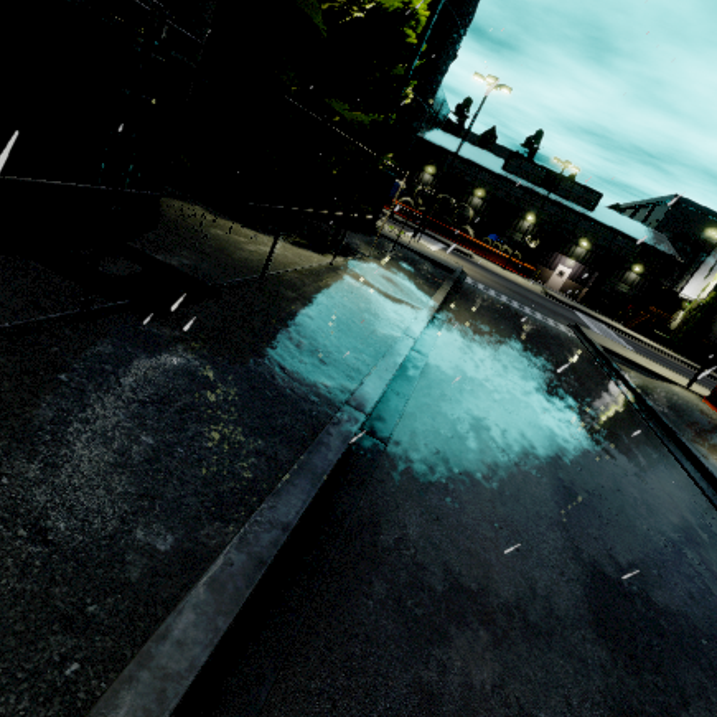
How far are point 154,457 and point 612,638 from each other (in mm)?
4826

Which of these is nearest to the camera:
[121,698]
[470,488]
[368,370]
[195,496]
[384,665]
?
[121,698]

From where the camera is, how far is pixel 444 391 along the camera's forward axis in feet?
33.2

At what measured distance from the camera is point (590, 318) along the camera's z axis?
1869 inches

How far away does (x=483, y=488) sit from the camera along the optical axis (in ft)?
23.1

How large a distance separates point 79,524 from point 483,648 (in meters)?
3.34

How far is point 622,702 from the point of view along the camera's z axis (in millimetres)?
4434

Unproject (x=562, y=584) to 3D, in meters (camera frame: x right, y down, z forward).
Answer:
(2.20, 2.48, 5.75)

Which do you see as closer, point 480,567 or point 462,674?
point 462,674

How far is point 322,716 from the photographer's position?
299cm

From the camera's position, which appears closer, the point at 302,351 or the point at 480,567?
the point at 480,567

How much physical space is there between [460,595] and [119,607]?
298 centimetres

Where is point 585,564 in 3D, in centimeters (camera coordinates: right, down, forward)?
(271, 251, 643)

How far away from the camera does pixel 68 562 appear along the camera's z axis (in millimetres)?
3252

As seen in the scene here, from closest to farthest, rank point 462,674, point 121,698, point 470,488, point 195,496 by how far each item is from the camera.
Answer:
point 121,698 → point 462,674 → point 195,496 → point 470,488

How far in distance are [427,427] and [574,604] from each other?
3.22 m

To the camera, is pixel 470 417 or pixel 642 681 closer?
pixel 642 681

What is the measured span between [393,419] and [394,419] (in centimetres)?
4

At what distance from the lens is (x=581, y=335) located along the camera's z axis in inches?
1195

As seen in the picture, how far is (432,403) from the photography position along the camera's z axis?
9.22 m

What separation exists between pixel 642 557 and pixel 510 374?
695 centimetres

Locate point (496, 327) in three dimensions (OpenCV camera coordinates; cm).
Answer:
(494, -101, 2014)

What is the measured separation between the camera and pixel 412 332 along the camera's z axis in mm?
11994
